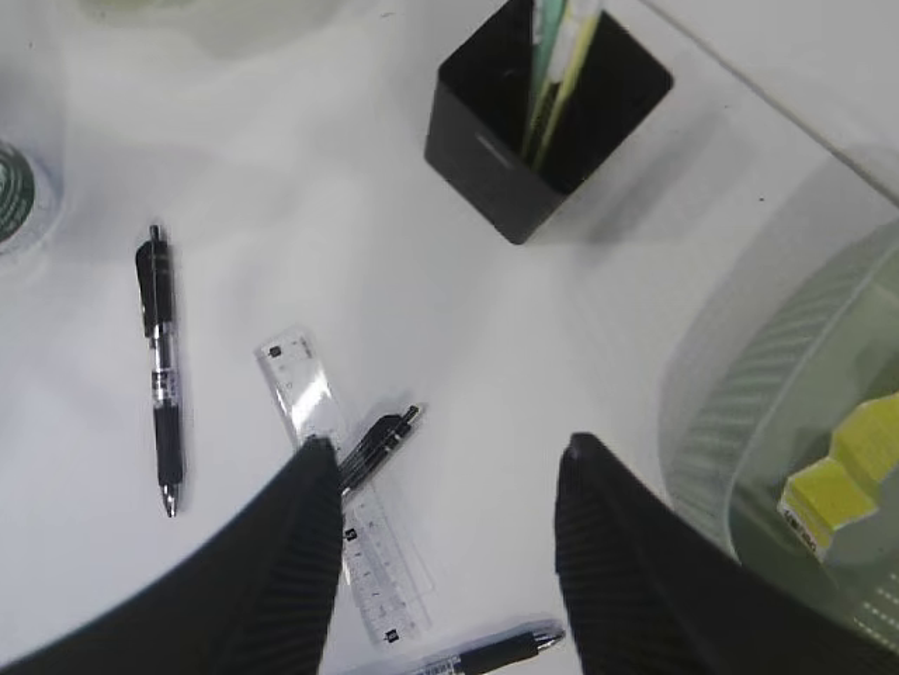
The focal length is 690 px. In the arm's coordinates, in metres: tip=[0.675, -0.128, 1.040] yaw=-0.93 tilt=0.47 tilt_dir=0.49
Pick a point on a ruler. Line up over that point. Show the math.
Ruler: pixel (379, 575)
Going straight down, the gripper lands at: (403, 377)
Gap right in the image ≈ -0.013 m
Gap up in the image ≈ -0.099 m
Image right, in the arm's axes = (cos(yaw), sin(yaw)) = (cos(-0.93), sin(-0.93)) = (0.598, -0.802)
Image up, in the arm's axes = (-sin(yaw), cos(yaw)) = (0.802, 0.598)
Move = gap right × image right + gap up × image up = -0.013 × (0.598, -0.802) + (-0.099) × (0.802, 0.598) = (-0.087, -0.049) m
Target = tip + move = (0.675, -0.128) + (-0.087, -0.049) = (0.588, -0.177) m
Distance to move = √((-0.087)² + (-0.049)²) = 0.100 m
Already lined up (within 0.02 m)? 0.100 ≥ 0.02, so no
